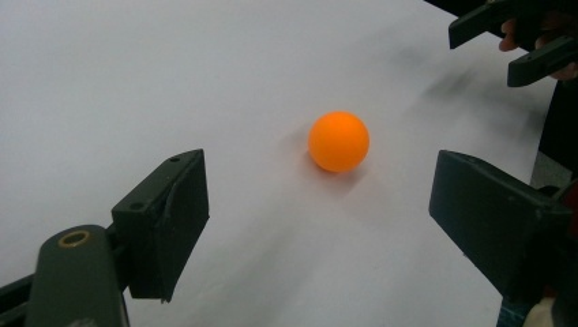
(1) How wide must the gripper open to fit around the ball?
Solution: 38 mm
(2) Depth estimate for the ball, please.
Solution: 182 mm
